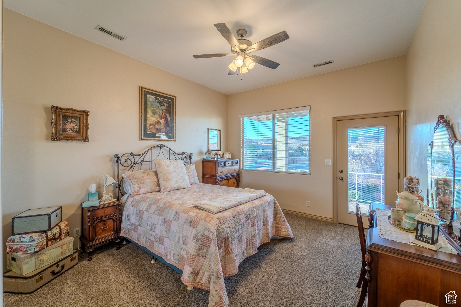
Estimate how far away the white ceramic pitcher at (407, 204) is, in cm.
152.3
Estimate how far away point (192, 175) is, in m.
3.766
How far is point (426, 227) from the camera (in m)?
1.248
